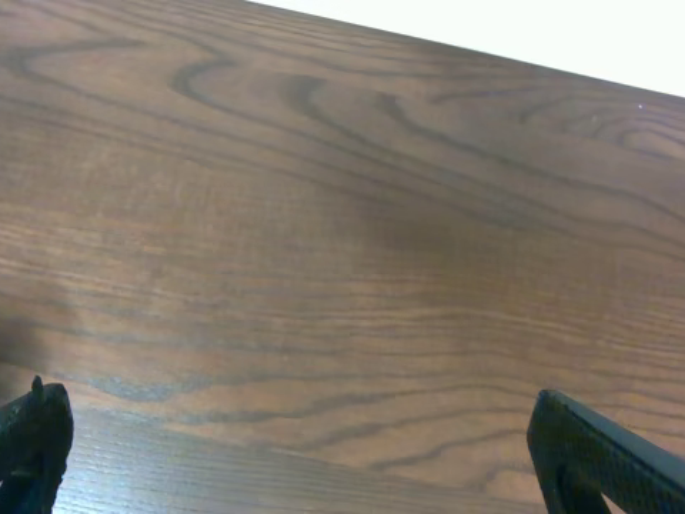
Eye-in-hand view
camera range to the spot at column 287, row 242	34.4 centimetres
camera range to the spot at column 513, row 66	42.3 centimetres
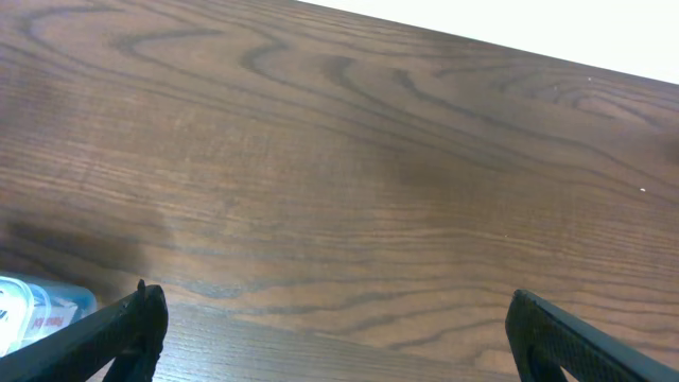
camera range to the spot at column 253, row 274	31.6 centimetres
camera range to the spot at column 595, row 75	41.0 centimetres
